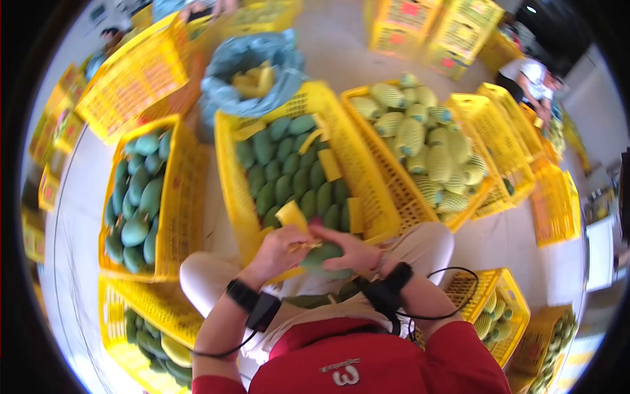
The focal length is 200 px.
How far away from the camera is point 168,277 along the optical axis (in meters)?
0.431

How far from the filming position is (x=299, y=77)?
1.759ft

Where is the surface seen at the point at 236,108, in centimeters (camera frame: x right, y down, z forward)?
(-28.0, -27.0, 51.5)

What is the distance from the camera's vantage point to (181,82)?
1.906ft

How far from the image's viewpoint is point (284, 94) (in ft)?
1.748

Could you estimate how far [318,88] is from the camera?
678 mm

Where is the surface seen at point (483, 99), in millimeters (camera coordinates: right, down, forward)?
(1023, -659, 925)

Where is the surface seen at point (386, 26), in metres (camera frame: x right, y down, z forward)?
(0.438, -1.317, 1.072)

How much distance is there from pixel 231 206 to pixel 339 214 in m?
0.395

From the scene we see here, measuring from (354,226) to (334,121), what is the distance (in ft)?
1.293

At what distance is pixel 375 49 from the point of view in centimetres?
127.9

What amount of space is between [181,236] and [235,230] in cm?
29.6

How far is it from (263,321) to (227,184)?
15.04 inches

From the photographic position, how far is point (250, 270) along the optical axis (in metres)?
0.293

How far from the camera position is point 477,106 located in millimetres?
949

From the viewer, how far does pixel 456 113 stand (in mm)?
763

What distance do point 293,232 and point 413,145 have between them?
1.434ft
